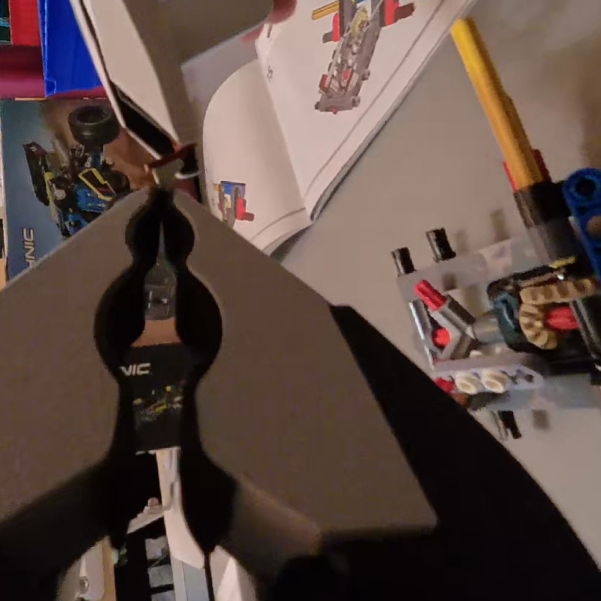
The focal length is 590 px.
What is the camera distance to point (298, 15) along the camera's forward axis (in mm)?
262

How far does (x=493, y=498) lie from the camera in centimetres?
7.7

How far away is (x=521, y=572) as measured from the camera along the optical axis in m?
0.07

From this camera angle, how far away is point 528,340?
0.517ft

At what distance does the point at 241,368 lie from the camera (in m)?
0.09

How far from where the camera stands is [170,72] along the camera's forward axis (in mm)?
132

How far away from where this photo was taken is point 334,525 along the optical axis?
6.9 cm

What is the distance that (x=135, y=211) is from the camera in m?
0.12
